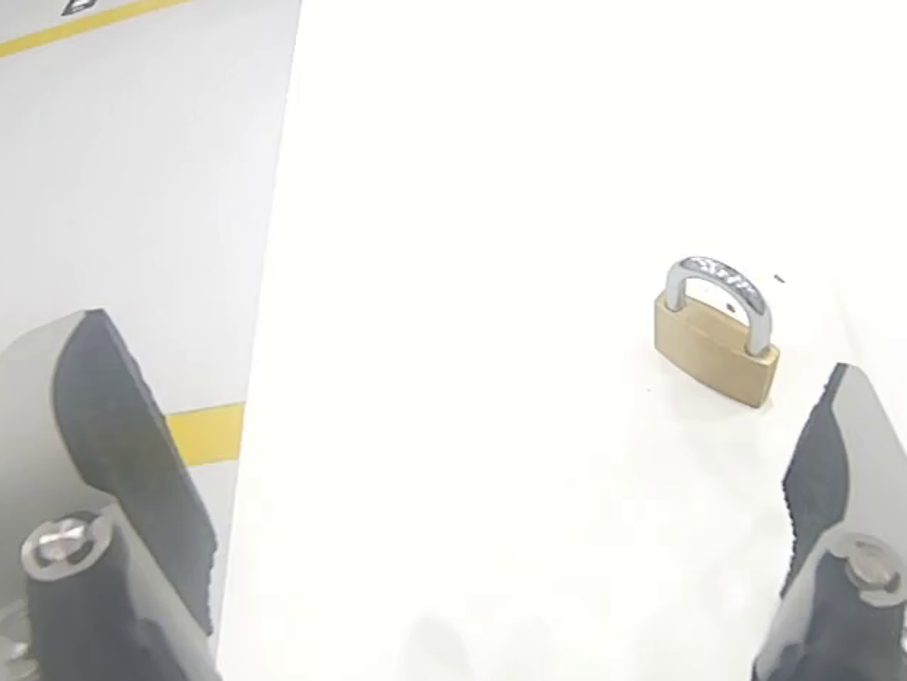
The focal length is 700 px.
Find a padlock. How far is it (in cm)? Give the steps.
Location: (728, 355)
Edges: (659, 296), (778, 355)
Size in pixels = sqrt((778 - 659)^2 + (355 - 296)^2) = 133 px
Real size: about 4.2 cm
Depth = focal length * real size / size in pixels = 700 * 4.2 / 133 = 22.1 cm
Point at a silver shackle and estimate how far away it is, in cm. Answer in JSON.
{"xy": [709, 270], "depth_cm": 21.4}
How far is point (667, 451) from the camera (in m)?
0.242
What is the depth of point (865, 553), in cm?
8.4
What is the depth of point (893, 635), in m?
0.075
